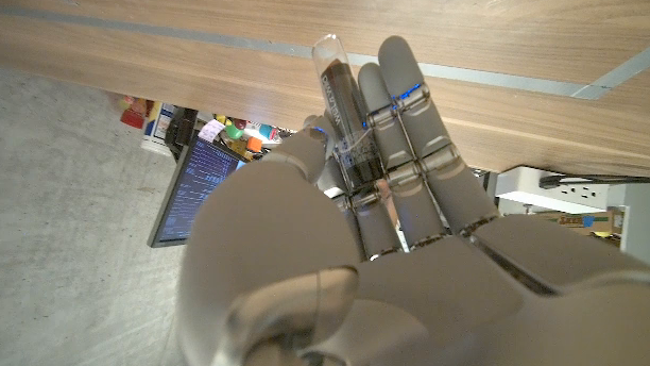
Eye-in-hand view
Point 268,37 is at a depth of 0.282 meters.
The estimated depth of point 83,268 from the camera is 0.974 meters.
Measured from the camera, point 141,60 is 0.425 meters away.
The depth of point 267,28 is 0.268 meters.
